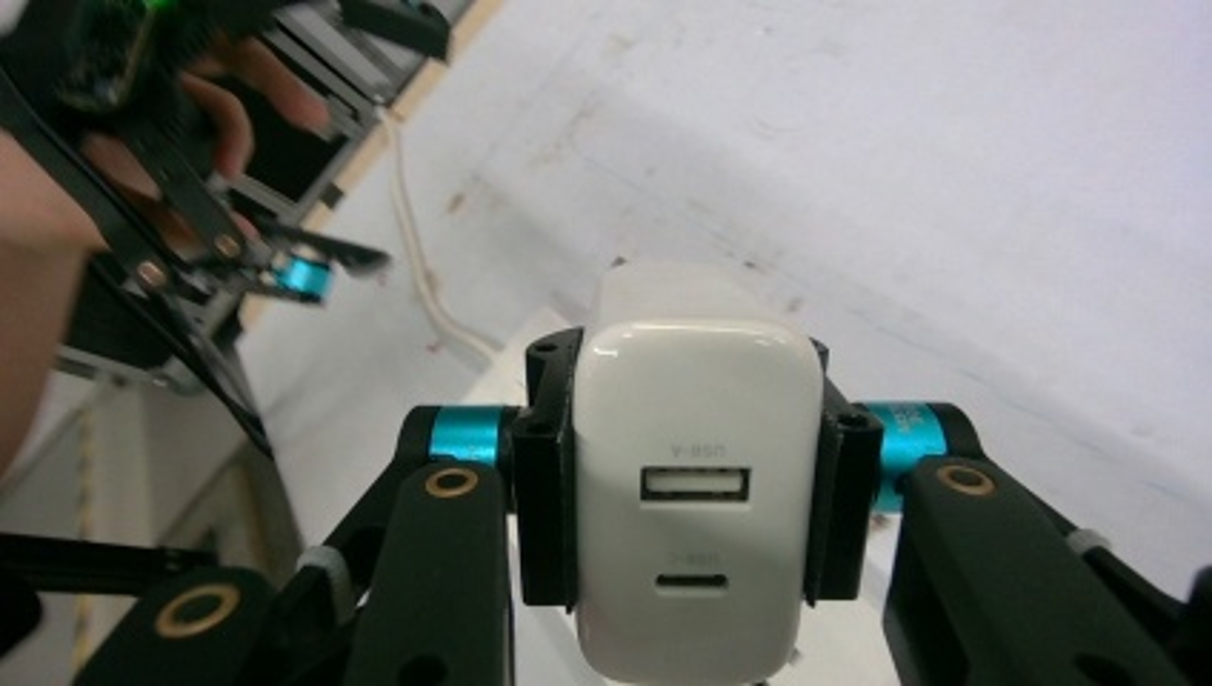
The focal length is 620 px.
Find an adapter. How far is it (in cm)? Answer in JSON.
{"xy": [701, 378], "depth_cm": 7.6}
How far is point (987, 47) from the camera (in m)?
0.267
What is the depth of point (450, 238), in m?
0.429
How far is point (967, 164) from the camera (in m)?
0.251
